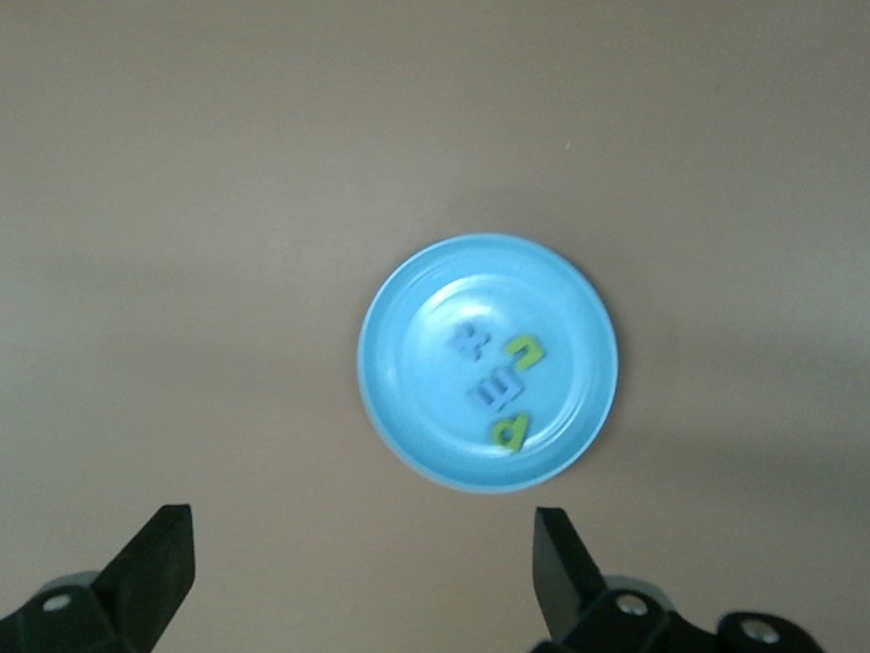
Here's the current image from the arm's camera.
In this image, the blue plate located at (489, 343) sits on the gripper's right.
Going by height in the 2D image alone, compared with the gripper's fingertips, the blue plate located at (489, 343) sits higher.
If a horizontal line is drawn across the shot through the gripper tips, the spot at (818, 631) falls below it.
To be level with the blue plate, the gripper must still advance 30.2 cm.
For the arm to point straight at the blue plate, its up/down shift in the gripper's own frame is 1.8 cm up.
